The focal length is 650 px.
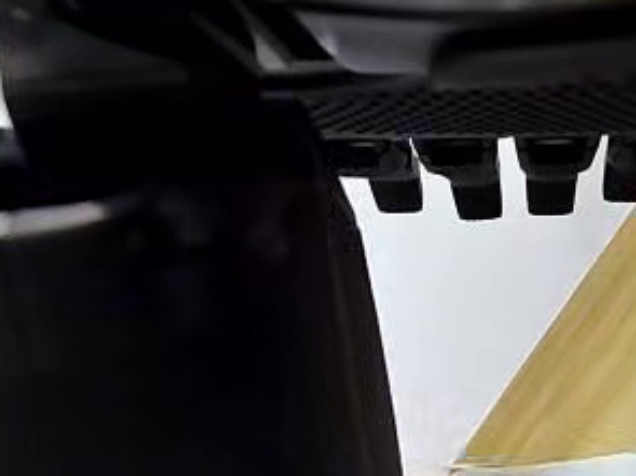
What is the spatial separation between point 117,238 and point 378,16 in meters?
0.03

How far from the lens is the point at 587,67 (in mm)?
54

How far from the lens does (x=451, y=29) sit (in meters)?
0.05

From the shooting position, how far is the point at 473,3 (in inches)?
1.97

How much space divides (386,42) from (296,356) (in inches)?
1.08

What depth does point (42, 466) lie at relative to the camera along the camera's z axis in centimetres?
5.5

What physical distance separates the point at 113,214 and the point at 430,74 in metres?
0.03

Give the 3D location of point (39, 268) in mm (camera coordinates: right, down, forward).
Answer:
(-18, 2, 50)

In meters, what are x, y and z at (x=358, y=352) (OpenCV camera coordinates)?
(0.004, 0.011, 0.064)

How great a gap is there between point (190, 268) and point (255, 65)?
0.02m

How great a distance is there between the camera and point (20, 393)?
53mm

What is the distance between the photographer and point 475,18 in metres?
0.05

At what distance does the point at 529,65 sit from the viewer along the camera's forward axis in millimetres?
55

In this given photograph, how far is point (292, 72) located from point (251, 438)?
0.102 ft

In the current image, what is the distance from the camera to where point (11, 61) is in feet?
0.19

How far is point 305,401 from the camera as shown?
58 mm

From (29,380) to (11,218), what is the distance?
0.01m

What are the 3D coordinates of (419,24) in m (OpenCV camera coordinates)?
(0.008, -0.017, 0.053)
